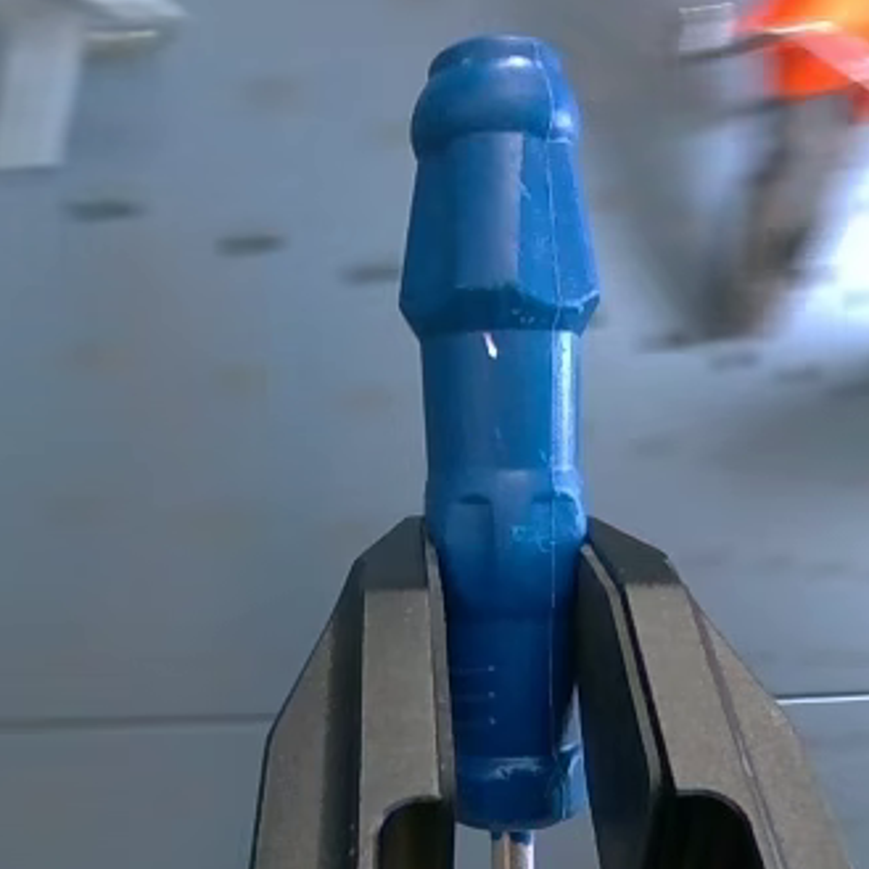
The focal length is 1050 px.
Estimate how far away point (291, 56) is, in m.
0.167
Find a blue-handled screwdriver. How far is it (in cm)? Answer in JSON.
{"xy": [500, 418], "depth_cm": 11.5}
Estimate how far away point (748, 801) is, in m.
0.082
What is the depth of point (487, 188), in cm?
11.4
